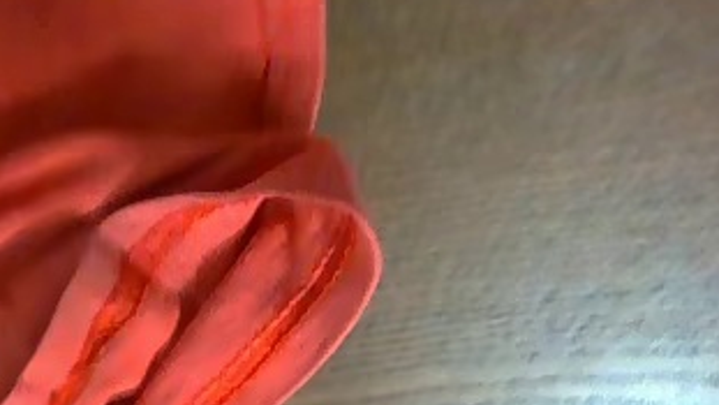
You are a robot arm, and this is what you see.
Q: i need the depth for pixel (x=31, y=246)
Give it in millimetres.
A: Looks like 169 millimetres.
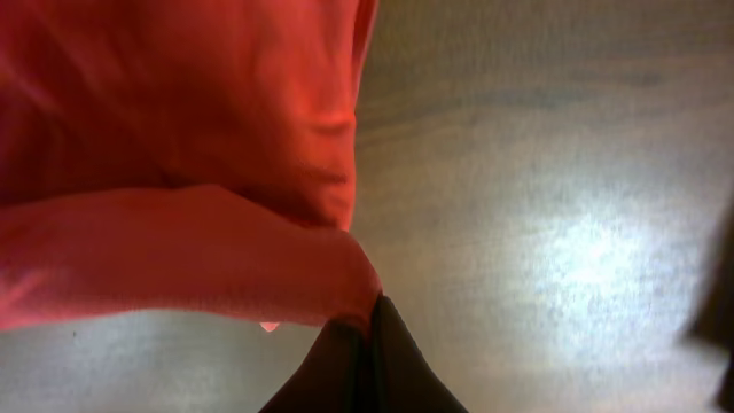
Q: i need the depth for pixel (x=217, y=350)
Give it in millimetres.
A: Looks like 285 millimetres.
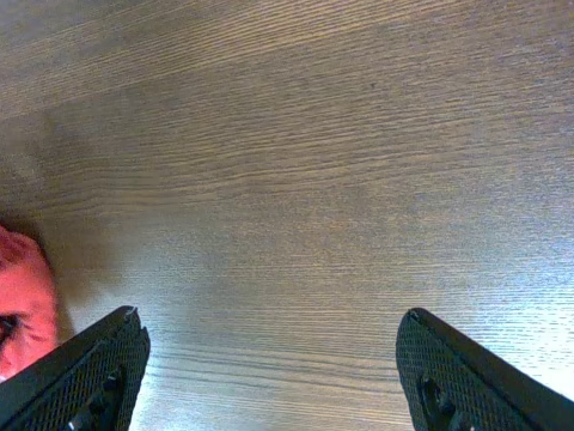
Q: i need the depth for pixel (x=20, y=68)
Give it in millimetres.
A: Looks like 350 millimetres.
